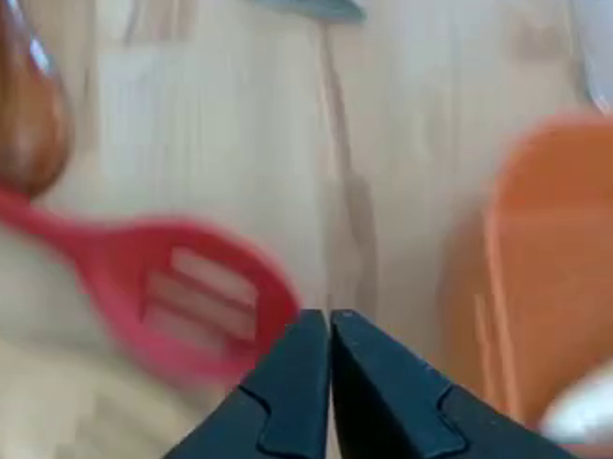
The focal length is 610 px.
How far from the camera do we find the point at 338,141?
26.1 centimetres

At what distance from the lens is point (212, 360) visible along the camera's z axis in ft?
0.741

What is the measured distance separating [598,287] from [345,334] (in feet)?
0.665

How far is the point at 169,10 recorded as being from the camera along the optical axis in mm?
266

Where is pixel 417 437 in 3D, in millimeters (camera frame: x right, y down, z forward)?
(12, 22, 64)

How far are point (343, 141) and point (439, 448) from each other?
209mm

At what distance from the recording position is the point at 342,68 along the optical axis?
26.9 centimetres

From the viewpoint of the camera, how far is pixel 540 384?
9.75 inches

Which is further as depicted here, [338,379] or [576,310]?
[576,310]

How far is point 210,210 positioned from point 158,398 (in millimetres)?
77

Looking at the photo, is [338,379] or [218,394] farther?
[218,394]

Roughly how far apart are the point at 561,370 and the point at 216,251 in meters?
0.147

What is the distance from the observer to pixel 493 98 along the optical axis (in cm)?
27.3

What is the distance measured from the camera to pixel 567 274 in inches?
10.16

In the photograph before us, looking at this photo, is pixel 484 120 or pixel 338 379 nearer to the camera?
pixel 338 379

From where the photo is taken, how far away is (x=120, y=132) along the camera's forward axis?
252 millimetres

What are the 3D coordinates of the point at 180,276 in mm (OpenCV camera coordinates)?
(-49, 18, 236)

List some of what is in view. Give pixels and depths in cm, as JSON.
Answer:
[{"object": "wooden spoon", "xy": [17, 128], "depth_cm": 23.6}, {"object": "red slotted spatula", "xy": [188, 306], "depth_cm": 23.6}]
